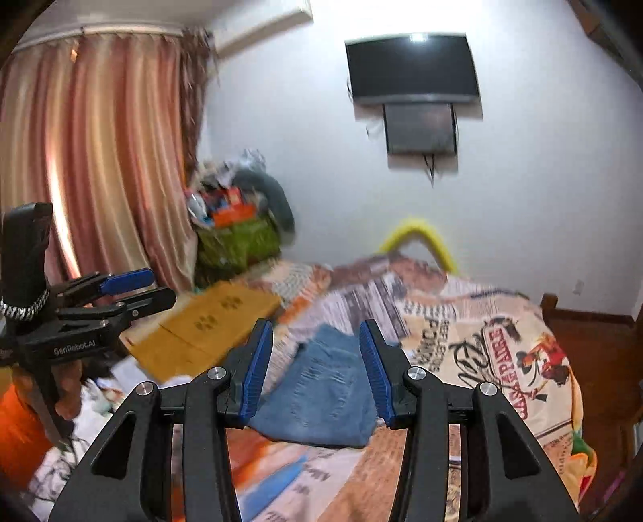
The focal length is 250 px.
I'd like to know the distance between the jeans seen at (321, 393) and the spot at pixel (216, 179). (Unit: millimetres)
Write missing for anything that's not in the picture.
Roughly 1794 mm
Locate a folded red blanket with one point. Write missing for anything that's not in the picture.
missing
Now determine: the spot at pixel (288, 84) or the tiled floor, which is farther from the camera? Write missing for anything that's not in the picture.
missing
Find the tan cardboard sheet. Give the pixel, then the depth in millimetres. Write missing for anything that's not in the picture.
(209, 325), 766 mm
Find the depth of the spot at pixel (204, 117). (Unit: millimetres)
Roughly 1803 mm
